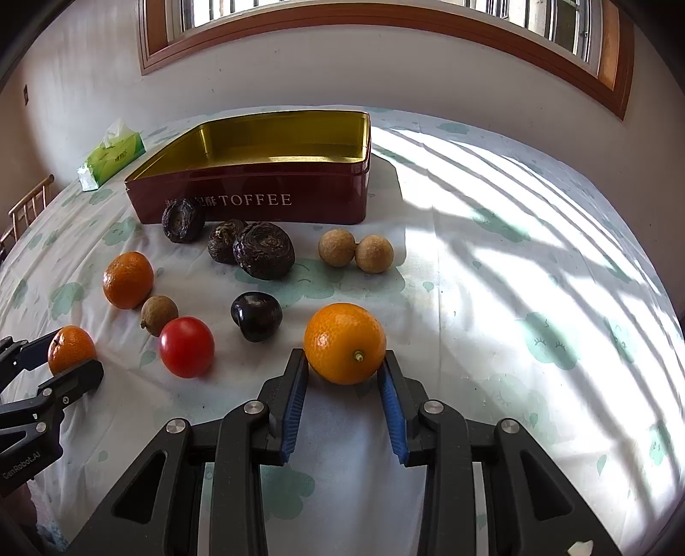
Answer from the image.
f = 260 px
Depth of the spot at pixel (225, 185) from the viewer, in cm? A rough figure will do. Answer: 18 cm.
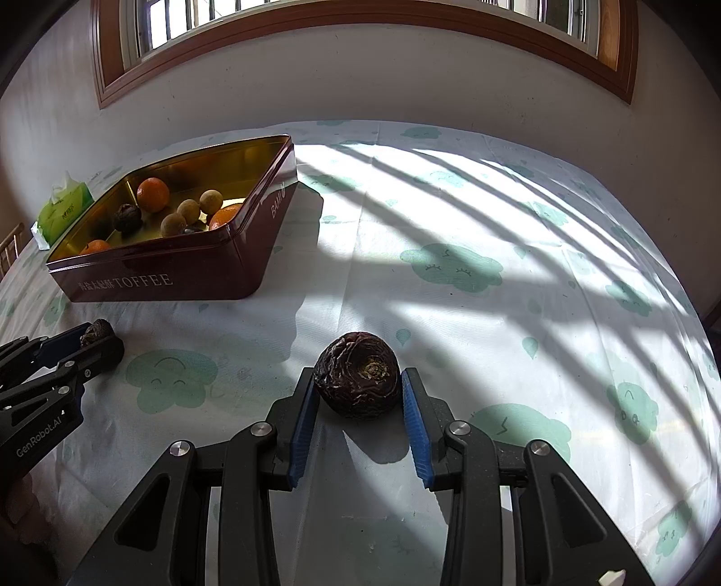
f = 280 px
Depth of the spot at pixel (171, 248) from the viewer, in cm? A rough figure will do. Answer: 13 cm.
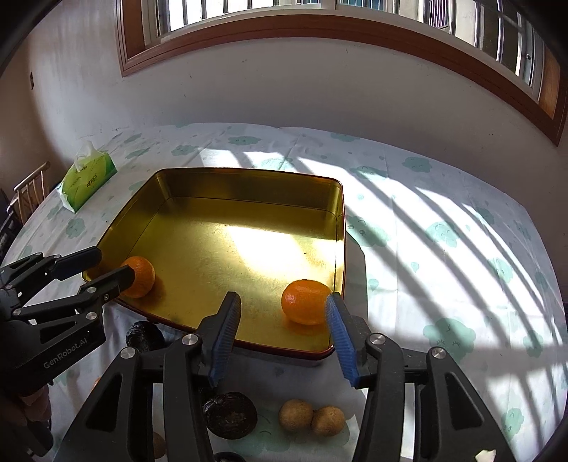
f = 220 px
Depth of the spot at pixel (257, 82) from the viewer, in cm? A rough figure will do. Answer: 47 cm.
